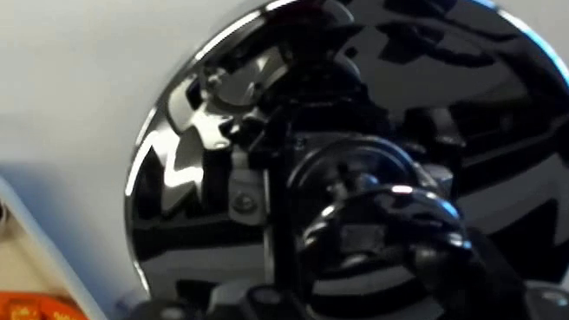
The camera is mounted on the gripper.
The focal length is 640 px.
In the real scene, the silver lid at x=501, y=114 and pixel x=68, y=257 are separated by 0.224 m, point to point.
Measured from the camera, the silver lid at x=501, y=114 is 0.168 m away.
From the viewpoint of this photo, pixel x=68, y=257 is 0.309 m away.
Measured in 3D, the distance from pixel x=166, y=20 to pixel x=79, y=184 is 0.089 m.
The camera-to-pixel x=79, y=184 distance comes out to 0.287 m.
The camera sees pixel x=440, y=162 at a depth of 0.173 m.
